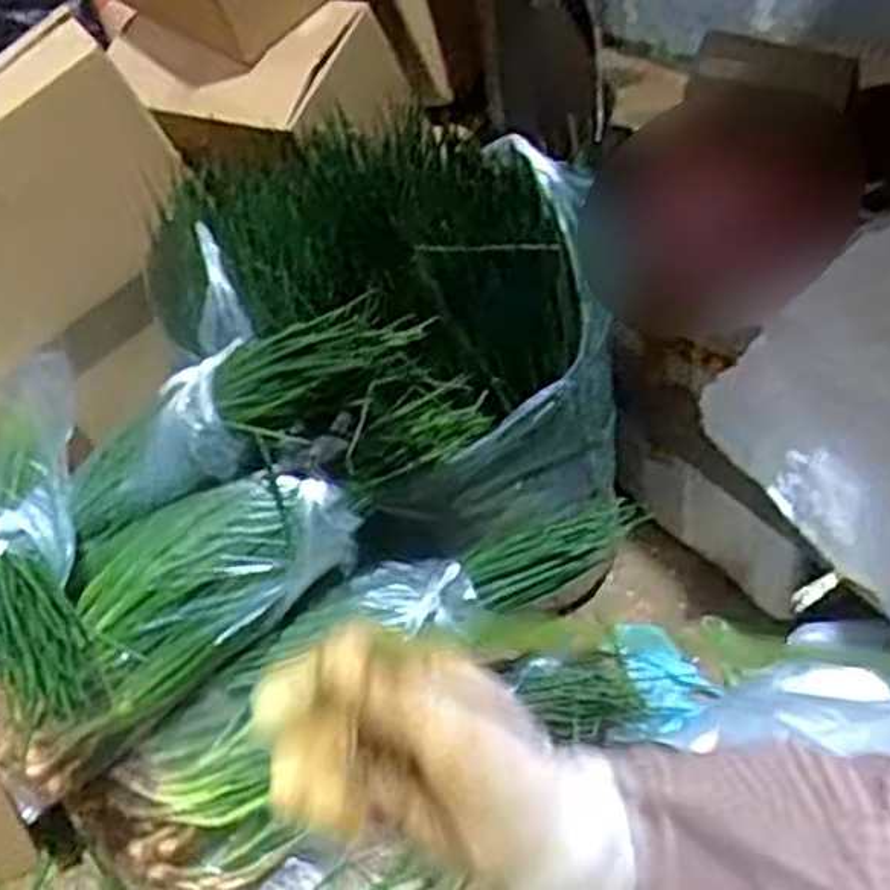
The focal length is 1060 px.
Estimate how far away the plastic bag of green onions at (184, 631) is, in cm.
100.0
